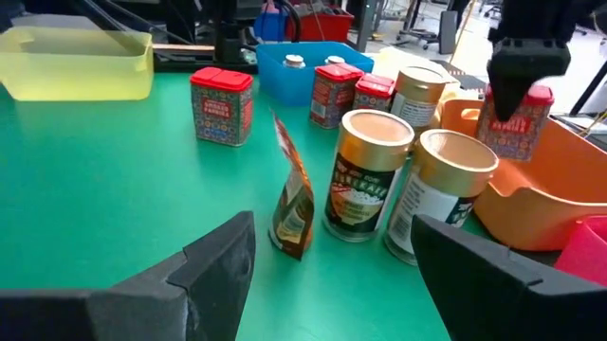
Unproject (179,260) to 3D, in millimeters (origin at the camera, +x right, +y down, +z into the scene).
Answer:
(-29, 19, 67)

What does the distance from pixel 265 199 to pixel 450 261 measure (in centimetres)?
25.9

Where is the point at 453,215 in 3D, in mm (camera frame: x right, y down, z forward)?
(109, 32, 231)

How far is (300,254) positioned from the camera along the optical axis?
261 mm

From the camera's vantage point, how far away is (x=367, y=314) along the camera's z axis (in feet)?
0.771

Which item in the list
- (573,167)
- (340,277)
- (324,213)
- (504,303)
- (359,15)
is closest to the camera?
(504,303)

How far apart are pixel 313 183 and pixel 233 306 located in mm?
279

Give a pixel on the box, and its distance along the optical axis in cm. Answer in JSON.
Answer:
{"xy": [518, 128], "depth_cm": 30.1}

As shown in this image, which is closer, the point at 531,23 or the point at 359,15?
the point at 531,23

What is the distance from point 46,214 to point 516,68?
44.4 cm

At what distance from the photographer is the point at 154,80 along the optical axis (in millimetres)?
525

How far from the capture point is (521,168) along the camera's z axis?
41.9 cm

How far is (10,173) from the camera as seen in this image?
309 mm

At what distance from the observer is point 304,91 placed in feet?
1.640

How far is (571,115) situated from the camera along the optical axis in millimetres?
2734

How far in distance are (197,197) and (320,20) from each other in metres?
2.467

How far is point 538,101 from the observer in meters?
0.277

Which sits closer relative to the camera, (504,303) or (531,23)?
(504,303)
